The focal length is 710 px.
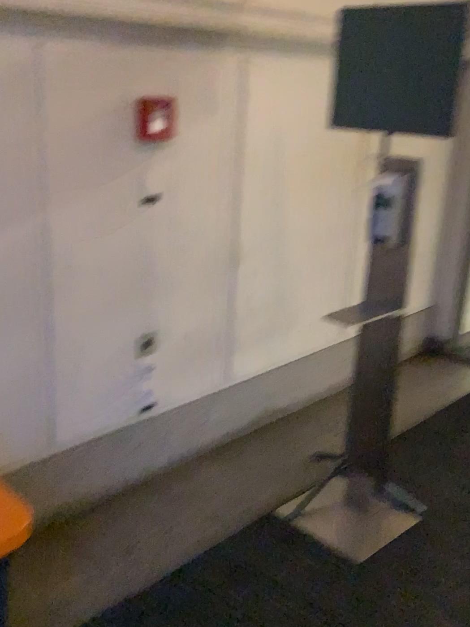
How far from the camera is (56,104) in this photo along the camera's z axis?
7.17 feet

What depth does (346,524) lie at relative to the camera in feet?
8.88

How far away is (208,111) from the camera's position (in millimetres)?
2695

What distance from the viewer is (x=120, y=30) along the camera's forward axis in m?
2.27

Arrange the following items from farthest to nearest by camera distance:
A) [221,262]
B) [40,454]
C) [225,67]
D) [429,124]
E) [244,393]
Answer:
[244,393] → [221,262] → [225,67] → [40,454] → [429,124]

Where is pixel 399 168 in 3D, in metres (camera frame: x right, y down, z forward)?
(0.53, -0.46, 2.31)

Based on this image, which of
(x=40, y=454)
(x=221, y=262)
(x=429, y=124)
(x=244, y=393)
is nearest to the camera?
(x=429, y=124)

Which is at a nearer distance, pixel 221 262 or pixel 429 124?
pixel 429 124

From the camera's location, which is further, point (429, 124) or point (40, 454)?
point (40, 454)

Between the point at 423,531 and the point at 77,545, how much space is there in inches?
50.5

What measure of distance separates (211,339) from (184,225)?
1.76 feet

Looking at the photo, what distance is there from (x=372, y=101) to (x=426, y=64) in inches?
8.5

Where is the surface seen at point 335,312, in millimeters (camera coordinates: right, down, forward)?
(530, -2, 3784)

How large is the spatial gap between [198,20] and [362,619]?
2050 millimetres

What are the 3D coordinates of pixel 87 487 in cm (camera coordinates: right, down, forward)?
(-56, 66, 268)

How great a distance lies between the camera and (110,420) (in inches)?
106

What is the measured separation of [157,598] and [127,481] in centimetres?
66

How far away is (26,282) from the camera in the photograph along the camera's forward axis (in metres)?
2.26

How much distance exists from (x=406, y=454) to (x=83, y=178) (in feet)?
6.32

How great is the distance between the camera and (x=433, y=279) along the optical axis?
439 centimetres

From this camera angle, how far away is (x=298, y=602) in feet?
7.51

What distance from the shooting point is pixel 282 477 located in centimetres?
298
